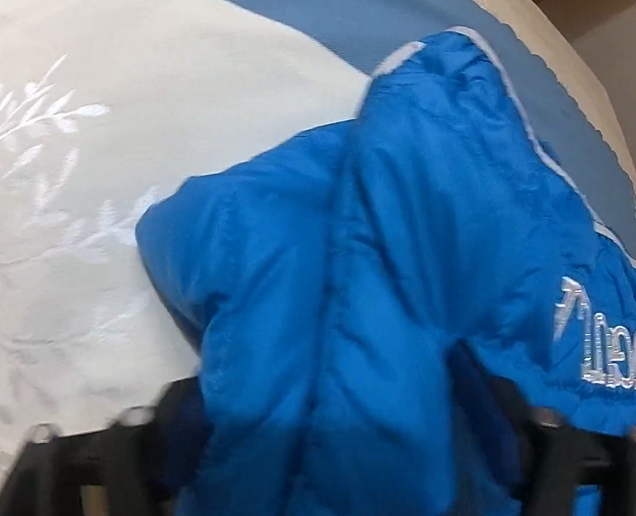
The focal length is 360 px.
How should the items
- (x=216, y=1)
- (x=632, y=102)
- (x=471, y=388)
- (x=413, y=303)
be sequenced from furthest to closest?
(x=632, y=102)
(x=216, y=1)
(x=413, y=303)
(x=471, y=388)

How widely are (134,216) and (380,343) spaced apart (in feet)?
0.34

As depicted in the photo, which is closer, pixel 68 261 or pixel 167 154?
pixel 68 261

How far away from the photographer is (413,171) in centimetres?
12.1

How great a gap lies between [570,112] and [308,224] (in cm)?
56.5

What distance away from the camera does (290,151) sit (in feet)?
0.42

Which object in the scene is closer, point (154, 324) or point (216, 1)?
point (154, 324)

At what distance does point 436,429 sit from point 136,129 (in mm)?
164

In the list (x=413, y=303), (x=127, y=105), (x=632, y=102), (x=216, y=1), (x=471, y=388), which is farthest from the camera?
(x=632, y=102)

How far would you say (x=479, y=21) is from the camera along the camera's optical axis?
0.36 meters

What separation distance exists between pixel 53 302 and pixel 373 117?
14.0cm

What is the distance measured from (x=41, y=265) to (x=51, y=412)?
54 mm

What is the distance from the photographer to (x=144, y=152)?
0.14m

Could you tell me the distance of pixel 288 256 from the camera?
4.10 inches

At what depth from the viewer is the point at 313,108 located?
183mm

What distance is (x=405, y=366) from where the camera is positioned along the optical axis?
10.3cm

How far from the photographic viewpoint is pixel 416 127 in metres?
0.13

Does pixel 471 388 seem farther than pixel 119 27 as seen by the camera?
No

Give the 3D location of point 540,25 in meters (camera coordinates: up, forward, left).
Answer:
(0.552, 0.594, -0.513)

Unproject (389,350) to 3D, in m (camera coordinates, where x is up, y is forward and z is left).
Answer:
(-0.028, 0.103, -0.021)

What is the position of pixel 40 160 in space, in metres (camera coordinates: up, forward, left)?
(0.040, 0.114, 0.118)

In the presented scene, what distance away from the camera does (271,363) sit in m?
0.09

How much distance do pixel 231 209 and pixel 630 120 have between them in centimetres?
186.0
